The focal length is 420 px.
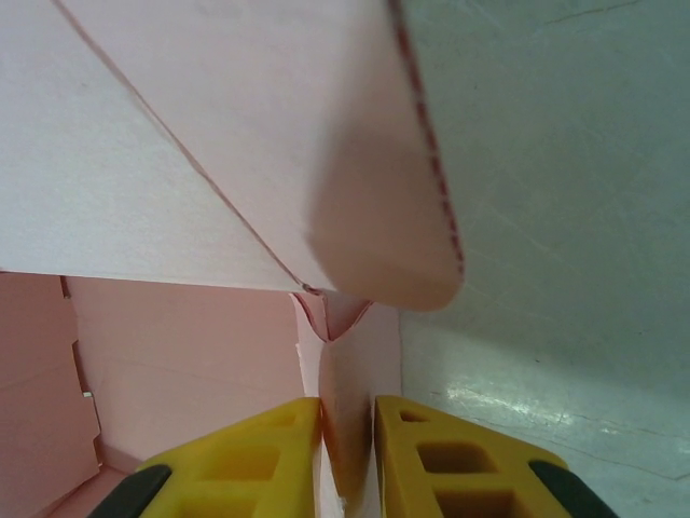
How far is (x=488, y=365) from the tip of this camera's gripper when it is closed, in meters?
0.042

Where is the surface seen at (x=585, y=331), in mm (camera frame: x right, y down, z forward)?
(57, 17, 98)

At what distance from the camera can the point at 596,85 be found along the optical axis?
3.39 inches

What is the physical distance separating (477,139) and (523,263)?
1.23 inches

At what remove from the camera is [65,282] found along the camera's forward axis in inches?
6.97

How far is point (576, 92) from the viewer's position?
8.8 cm

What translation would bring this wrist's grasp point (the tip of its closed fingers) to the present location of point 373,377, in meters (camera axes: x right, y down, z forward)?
(0.006, -0.008, 0.006)

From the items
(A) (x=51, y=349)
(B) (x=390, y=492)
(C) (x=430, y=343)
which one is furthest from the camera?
(A) (x=51, y=349)

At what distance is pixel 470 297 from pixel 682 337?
4.5 centimetres

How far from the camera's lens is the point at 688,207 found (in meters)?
0.084

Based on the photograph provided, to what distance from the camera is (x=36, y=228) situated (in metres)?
0.096

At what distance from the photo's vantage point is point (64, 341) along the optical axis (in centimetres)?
18.0

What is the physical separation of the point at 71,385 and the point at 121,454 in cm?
3.9

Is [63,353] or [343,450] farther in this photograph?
[63,353]

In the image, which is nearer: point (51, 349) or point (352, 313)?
point (352, 313)

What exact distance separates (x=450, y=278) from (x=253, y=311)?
6.5 centimetres

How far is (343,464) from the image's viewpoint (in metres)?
0.086

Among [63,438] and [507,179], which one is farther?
[63,438]

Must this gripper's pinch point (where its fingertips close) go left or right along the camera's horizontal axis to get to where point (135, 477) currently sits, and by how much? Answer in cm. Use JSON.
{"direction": "left", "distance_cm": 3.2}

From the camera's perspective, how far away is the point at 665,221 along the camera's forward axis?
8.6 centimetres

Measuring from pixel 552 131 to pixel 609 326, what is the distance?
4.6 centimetres

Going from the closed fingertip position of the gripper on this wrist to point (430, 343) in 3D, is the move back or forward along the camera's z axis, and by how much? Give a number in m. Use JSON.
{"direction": "forward", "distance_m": 0.023}

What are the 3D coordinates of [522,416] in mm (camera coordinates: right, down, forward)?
(47, 40, 109)

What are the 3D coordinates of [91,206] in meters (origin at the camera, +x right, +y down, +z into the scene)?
(-0.052, -0.011, 0.088)

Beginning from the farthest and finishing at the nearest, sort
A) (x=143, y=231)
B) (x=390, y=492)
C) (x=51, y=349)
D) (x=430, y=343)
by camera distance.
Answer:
(x=51, y=349) → (x=430, y=343) → (x=143, y=231) → (x=390, y=492)

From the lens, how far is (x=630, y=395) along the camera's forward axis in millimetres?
97
